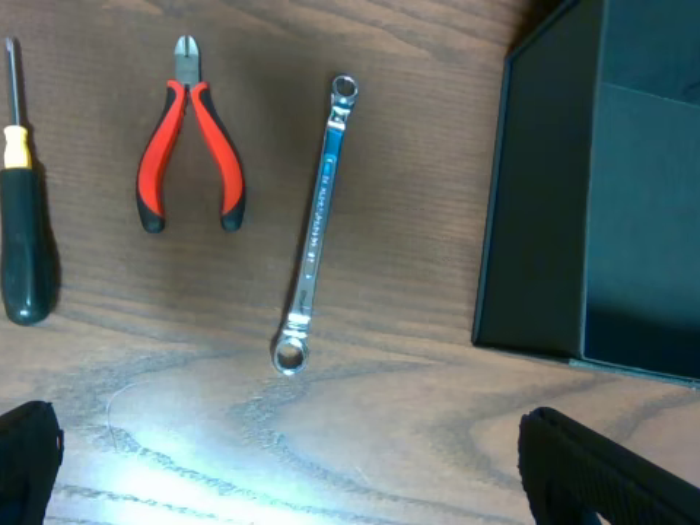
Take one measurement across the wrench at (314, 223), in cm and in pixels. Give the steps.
True size ≈ 16.8 cm
Endpoints: (285, 373), (345, 74)
Apparent size = √((345 - 285)² + (373 - 74)²) = 305 px
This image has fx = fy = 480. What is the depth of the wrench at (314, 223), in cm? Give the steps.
Distance = focal length · true size / apparent size = 480 · 16.8 / 305 = 26.4 cm
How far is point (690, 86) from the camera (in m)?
0.286
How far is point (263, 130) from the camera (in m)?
0.265
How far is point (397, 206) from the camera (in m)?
0.270
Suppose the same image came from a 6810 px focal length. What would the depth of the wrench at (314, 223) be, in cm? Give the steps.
Distance = focal length · true size / apparent size = 6810 · 16.8 / 305 = 375.1 cm
